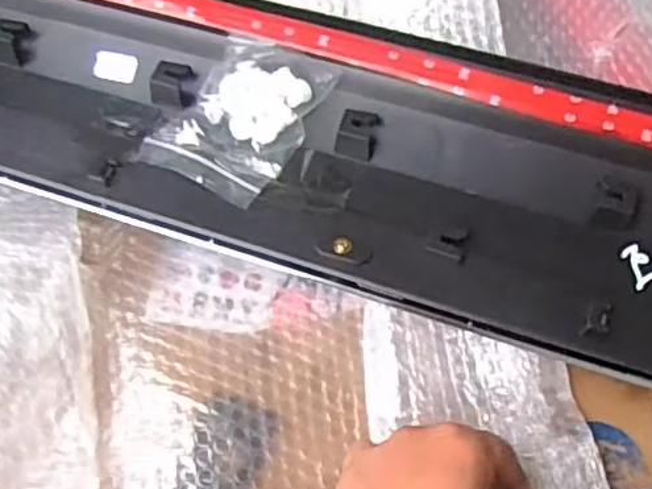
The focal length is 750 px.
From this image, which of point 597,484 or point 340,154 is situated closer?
point 597,484

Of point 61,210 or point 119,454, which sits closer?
point 119,454

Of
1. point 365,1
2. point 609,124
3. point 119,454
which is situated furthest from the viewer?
point 365,1

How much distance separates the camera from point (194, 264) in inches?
17.94

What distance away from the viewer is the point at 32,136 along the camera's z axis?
0.460 metres

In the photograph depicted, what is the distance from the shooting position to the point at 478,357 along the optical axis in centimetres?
42.1

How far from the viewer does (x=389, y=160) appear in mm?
451

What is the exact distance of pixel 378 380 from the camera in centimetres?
41.3

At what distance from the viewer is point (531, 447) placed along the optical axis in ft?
1.305

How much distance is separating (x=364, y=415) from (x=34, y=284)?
7.57 inches

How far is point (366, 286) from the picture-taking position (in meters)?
0.413

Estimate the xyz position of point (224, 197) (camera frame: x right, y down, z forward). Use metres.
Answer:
(-0.058, -0.027, 0.428)

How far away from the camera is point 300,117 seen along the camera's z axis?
1.496 feet

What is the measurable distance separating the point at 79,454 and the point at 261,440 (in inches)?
3.76

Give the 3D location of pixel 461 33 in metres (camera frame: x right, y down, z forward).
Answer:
(0.083, -0.128, 0.460)

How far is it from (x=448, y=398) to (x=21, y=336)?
0.755 ft

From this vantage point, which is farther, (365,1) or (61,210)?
(365,1)

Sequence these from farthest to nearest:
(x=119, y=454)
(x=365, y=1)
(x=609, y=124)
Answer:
1. (x=365, y=1)
2. (x=609, y=124)
3. (x=119, y=454)

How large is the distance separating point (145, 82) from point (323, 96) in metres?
0.114

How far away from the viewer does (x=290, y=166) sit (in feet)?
1.478

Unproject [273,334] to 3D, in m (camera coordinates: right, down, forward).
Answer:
(-0.030, 0.051, 0.423)

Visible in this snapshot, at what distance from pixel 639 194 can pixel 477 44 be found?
0.430 ft

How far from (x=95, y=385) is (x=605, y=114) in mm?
322
